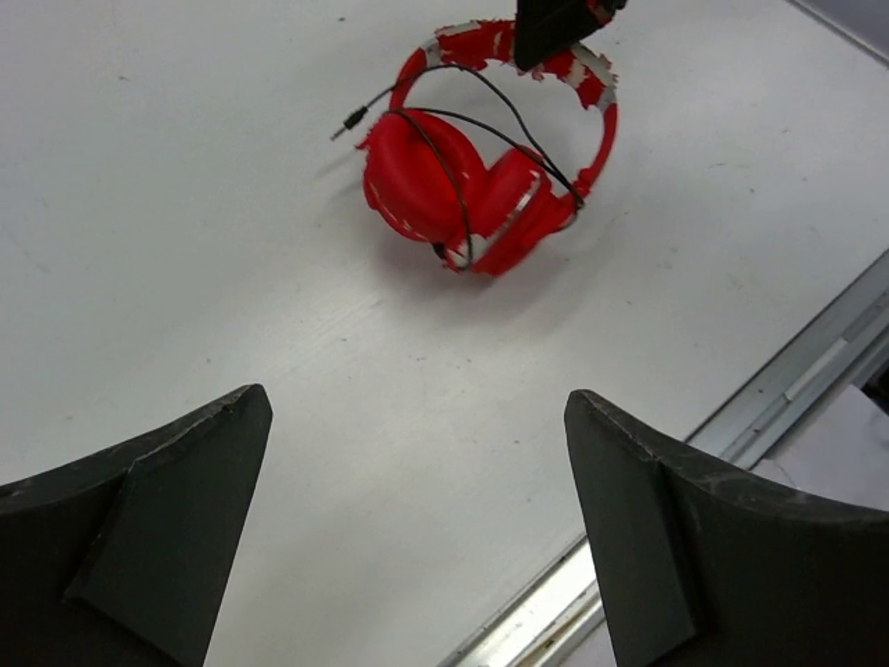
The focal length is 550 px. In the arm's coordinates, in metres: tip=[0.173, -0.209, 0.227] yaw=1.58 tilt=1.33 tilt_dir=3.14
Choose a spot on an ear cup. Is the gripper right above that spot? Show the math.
Ear cup: pixel (409, 186)
Spot straight below the gripper: (404, 513)
Gap right in the picture: about -0.004 m
Gap up in the picture: about 0.181 m
Picture right, in the arm's axes = (cos(yaw), sin(yaw)) = (cos(1.58), sin(1.58)) = (-0.009, 1.000)
Picture up, in the arm's axes = (-sin(yaw), cos(yaw)) = (-1.000, -0.009)
Move = gap right * picture right + gap up * picture up = -0.004 * (-0.009, 1.000) + 0.181 * (-1.000, -0.009) = (-0.181, -0.006) m
New position = tip + move = (0.173, -0.209) + (-0.181, -0.006) = (-0.008, -0.215) m
Length of the move = sqrt((-0.181)^2 + (-0.006)^2) = 0.181 m
Lined up (within 0.02 m)? 0.181 >= 0.02, so no
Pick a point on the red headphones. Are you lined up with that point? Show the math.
Red headphones: pixel (482, 216)
Spot straight below the gripper: (404, 513)
Gap right in the picture: about 0.043 m
Gap up in the picture: about 0.168 m
Picture right, in the arm's axes = (cos(yaw), sin(yaw)) = (cos(1.58), sin(1.58)) = (-0.009, 1.000)
Picture up, in the arm's axes = (-sin(yaw), cos(yaw)) = (-1.000, -0.009)
Move = gap right * picture right + gap up * picture up = 0.043 * (-0.009, 1.000) + 0.168 * (-1.000, -0.009) = (-0.168, 0.041) m
New position = tip + move = (0.173, -0.209) + (-0.168, 0.041) = (0.005, -0.168) m
Length of the move = sqrt((-0.168)^2 + 0.041^2) = 0.173 m
Lined up (within 0.02 m)? 0.173 >= 0.02, so no
